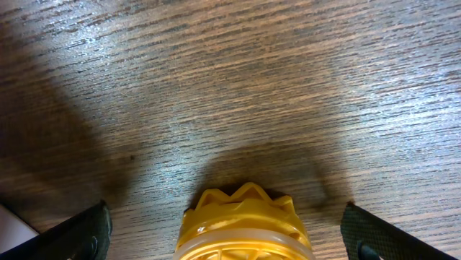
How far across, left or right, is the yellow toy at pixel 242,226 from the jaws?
Should be 0.5 centimetres to the right.

